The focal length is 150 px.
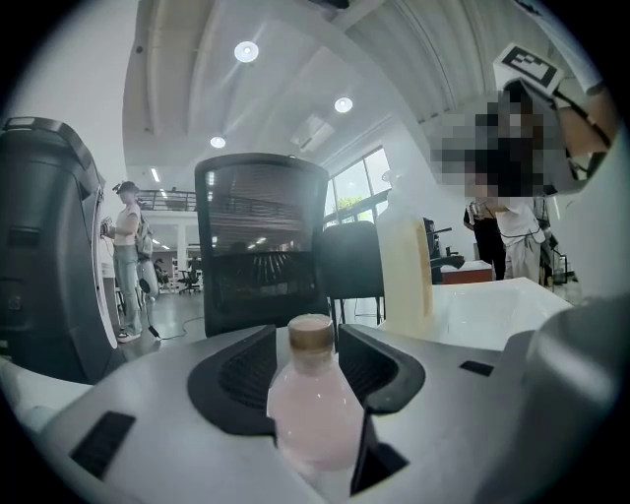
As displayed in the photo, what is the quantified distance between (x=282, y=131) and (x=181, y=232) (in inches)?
195.50

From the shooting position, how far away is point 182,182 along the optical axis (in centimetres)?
394.5

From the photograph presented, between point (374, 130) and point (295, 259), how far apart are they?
581.0cm

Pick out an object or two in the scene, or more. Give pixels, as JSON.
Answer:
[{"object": "bottle", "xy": [312, 409]}]

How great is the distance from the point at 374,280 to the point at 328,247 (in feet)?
1.034

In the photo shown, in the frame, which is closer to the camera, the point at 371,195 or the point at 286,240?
the point at 286,240

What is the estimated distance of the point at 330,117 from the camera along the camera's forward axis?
12.629 feet

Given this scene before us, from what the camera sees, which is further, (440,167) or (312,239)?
(440,167)

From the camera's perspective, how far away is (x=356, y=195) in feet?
17.592

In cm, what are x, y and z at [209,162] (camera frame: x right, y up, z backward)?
(-33.6, 28.6, -37.6)

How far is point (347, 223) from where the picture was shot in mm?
779

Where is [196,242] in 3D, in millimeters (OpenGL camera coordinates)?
(-4138, 329, -4426)

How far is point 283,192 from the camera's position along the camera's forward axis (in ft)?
1.599

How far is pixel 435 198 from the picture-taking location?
121.50 inches

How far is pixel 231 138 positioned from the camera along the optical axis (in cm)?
423.2

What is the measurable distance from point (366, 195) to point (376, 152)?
1.647 meters

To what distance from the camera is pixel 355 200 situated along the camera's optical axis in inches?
212.98

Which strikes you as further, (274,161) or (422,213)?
(422,213)
